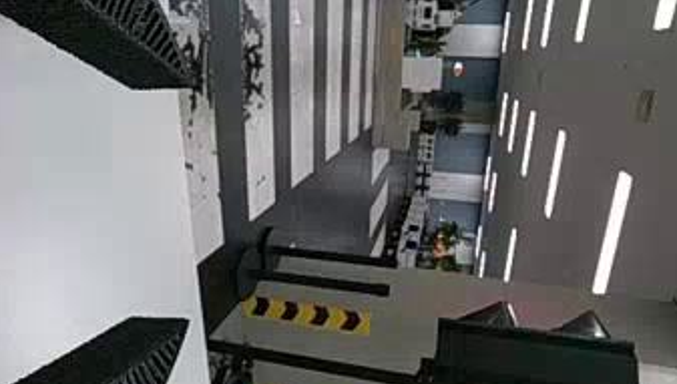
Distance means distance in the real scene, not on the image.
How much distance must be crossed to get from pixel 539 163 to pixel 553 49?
1.873 meters

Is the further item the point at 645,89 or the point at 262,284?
the point at 645,89

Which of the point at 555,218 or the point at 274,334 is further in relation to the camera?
the point at 555,218

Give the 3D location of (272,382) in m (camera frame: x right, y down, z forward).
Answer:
(-0.427, 1.238, 2.788)

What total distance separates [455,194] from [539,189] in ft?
28.145

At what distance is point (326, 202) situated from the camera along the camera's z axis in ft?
14.489

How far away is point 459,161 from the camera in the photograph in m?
15.386

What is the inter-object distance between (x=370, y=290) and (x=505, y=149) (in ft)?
32.214

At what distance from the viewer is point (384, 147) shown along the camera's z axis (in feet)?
22.227

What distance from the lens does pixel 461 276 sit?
3.095 metres

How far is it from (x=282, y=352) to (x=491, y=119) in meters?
14.354

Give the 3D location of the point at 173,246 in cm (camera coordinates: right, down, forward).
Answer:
(-24.6, 8.2, 65.2)

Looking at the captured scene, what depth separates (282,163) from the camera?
10.257 feet

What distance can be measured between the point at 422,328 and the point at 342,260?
688 millimetres

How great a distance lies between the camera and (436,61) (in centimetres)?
845.9

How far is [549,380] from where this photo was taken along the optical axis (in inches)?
62.27

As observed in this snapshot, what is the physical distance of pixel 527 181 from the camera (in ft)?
26.555

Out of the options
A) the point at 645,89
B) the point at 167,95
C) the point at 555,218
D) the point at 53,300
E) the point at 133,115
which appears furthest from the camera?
the point at 555,218

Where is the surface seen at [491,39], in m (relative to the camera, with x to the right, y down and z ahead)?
(5.016, -5.011, 14.286)

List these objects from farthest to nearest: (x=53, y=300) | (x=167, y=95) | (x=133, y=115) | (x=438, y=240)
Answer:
1. (x=438, y=240)
2. (x=167, y=95)
3. (x=133, y=115)
4. (x=53, y=300)

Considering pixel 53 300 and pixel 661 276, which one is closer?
pixel 53 300

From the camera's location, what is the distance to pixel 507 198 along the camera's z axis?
1000.2cm

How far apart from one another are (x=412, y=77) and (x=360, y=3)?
148.51 inches
